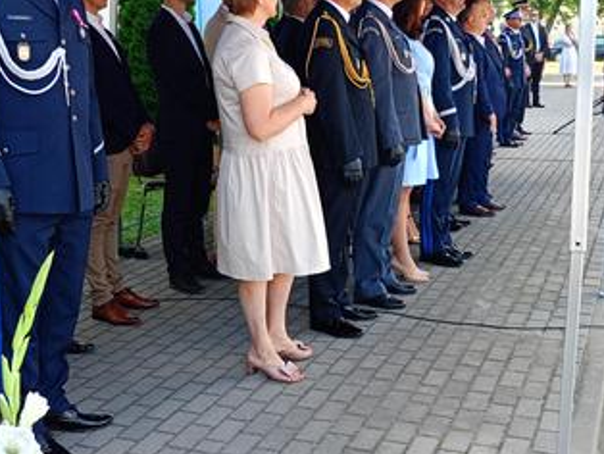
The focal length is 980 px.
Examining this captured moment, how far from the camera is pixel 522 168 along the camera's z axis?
13032 mm

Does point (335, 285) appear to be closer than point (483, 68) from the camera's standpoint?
Yes

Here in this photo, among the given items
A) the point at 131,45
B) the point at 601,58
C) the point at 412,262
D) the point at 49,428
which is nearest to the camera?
the point at 49,428

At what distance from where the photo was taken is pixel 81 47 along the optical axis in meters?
3.65

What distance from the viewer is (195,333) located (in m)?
5.59

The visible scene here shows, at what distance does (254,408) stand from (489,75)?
4.97 m

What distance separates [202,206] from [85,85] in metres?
2.92

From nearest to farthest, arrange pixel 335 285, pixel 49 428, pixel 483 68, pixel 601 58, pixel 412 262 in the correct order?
pixel 49 428
pixel 335 285
pixel 412 262
pixel 483 68
pixel 601 58

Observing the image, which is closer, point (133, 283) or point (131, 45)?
point (133, 283)

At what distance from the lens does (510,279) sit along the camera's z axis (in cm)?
696

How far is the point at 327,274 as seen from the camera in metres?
5.45

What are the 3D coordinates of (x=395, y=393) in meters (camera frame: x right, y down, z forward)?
(0.44, 0.79, 4.63)

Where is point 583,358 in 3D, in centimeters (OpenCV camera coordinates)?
(148, 70, 520)

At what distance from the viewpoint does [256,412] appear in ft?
14.3

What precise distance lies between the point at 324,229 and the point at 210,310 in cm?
155

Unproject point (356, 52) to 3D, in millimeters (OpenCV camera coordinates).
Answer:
(285, -907, 5176)

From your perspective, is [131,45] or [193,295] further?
[131,45]

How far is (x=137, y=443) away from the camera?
4.01 m

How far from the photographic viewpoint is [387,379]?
4800mm

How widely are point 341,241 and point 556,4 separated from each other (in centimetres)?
3517

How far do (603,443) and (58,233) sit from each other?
2571 mm

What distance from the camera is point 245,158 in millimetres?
4617

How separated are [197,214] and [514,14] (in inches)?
445
